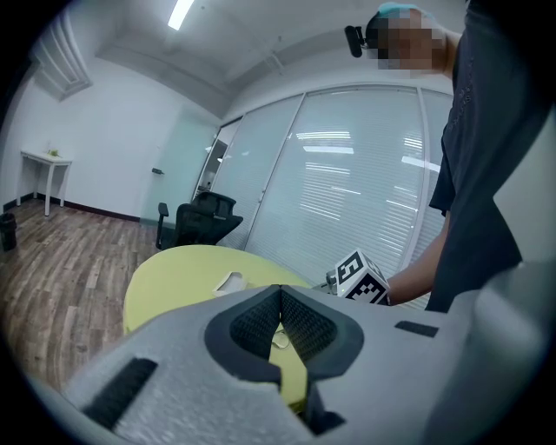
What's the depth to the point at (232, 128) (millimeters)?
2134 mm
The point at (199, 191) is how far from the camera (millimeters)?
2410 mm
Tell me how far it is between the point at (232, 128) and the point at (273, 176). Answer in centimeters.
189.6 cm
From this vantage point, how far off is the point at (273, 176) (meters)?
1.124 m
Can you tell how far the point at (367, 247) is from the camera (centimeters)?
63.5 cm
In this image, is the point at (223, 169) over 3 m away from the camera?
nope
